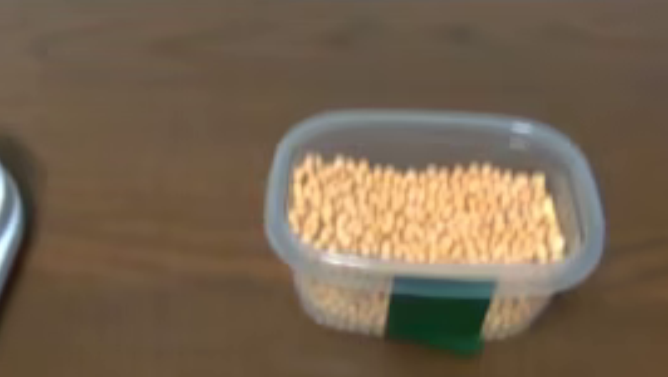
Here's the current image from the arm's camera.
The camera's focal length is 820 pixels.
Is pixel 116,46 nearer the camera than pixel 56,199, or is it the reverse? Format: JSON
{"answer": "pixel 56,199"}
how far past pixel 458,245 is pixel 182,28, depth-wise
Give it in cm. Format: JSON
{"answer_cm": 23.0}
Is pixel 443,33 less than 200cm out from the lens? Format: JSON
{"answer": true}
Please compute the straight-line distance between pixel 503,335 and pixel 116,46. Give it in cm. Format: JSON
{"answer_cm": 38.4}
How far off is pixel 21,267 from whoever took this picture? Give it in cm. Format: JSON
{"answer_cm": 46.2}
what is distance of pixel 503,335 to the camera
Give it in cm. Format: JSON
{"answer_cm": 43.1}
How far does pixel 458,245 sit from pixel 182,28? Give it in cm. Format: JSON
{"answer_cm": 33.6}
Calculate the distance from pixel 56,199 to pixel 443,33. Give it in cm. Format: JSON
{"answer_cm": 33.0}
